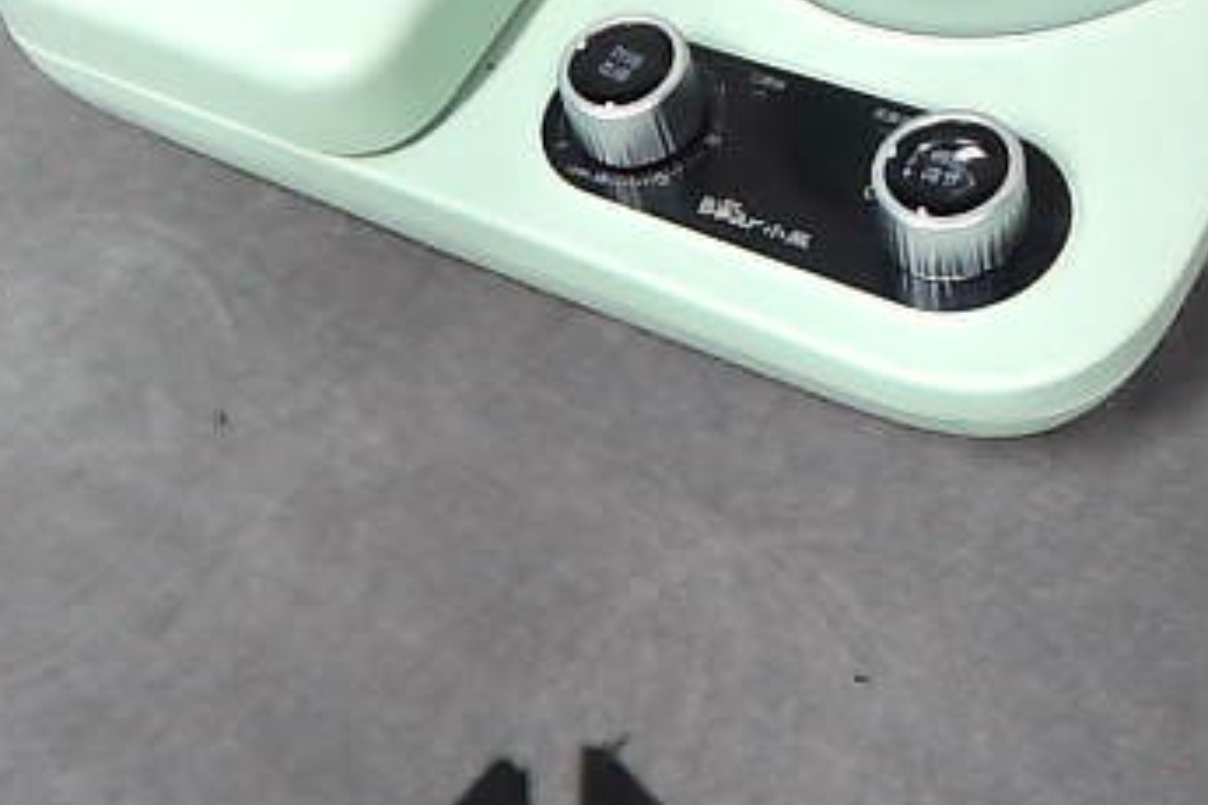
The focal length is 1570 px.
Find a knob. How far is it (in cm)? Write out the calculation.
Location: (632, 89)
Opposite edges: (606, 27), (660, 164)
Span in the image = sqrt((660 - 606)^2 + (164 - 27)^2) = 147 px
Actual span: about 3.8 cm
Distance = focal length * actual span / span in the image = 1570 * 3.8 / 147 = 40.6 cm
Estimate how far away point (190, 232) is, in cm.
49.8
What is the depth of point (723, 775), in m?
0.371
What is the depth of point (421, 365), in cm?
45.0
